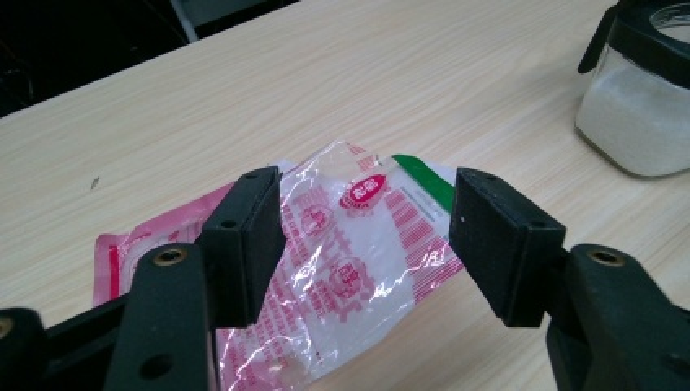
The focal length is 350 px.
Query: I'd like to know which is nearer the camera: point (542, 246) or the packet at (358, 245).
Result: That would be point (542, 246).
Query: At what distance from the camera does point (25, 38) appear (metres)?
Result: Roughly 1.347 metres from the viewpoint.
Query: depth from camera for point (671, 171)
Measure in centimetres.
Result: Roughly 21.9 centimetres.
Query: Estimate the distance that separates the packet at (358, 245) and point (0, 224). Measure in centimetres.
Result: That's roughly 31.4 centimetres.
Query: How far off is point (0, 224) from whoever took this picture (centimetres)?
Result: Roughly 29.2 centimetres.
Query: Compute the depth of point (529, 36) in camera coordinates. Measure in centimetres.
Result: Depth: 36.4 centimetres.
